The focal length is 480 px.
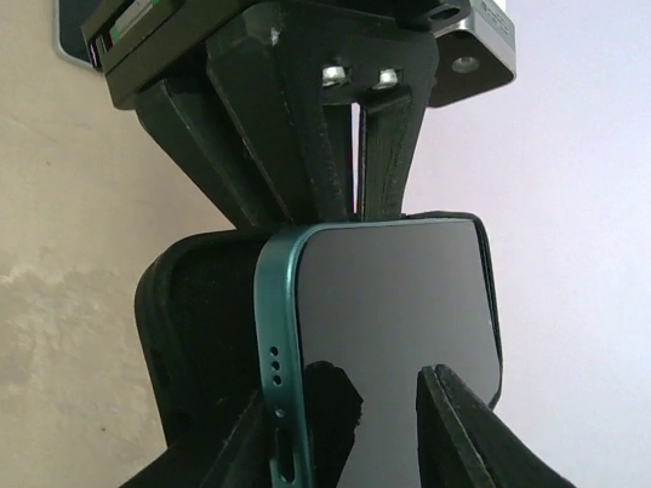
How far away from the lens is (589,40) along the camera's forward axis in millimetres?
481

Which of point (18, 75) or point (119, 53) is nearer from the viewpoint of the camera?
point (119, 53)

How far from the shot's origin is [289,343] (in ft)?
0.248

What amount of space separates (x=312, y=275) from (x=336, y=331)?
12 millimetres

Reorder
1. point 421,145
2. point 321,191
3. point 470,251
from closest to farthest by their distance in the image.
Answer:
1. point 321,191
2. point 470,251
3. point 421,145

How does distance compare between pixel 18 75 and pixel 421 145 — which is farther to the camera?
pixel 421 145

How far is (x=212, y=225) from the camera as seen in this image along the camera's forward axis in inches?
20.13

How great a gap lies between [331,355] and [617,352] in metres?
0.482

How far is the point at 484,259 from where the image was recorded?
7.45 inches

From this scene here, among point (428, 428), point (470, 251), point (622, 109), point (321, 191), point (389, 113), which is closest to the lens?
point (428, 428)

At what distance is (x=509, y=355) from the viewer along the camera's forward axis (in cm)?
51.6

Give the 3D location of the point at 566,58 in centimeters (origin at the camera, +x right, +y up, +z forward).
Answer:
(26.2, 20.1, 49.2)

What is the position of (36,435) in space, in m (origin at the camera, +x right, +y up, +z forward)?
(-0.198, -0.131, 0.337)

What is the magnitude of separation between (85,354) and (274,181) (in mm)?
331

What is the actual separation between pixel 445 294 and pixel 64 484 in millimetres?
338

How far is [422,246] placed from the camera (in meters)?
0.131

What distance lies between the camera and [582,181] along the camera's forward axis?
0.482 m

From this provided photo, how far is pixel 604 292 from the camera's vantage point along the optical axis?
0.468 metres

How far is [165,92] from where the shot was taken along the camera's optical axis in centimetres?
11.2

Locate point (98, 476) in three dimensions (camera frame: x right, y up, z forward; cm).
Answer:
(-17.0, -17.5, 36.9)

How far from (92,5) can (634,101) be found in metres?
0.522

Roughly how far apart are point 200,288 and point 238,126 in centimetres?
3.7

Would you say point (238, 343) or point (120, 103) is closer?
point (238, 343)
